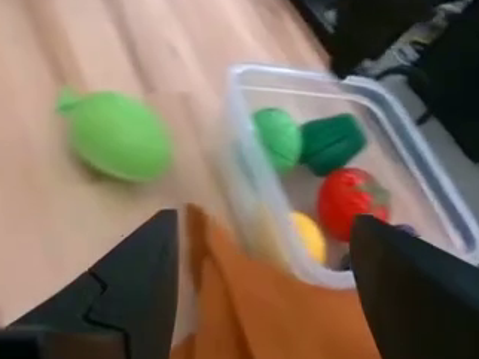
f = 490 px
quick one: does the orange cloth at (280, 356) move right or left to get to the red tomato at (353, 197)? Right
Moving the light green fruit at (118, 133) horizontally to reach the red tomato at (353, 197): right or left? Right
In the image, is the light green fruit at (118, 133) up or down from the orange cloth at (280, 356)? Up
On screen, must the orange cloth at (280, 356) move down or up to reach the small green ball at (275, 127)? Up
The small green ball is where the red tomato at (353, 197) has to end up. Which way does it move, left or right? Left
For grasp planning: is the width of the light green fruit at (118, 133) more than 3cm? Yes
